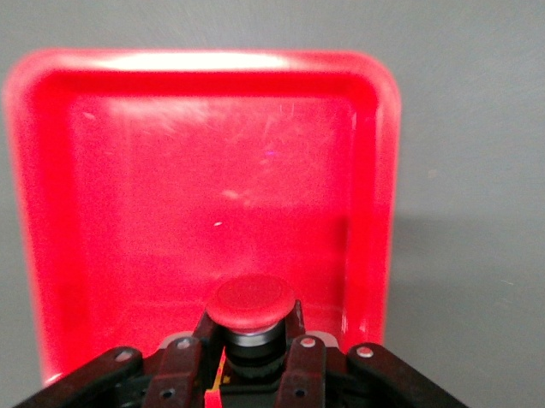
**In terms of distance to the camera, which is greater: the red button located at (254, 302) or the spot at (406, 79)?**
The spot at (406, 79)

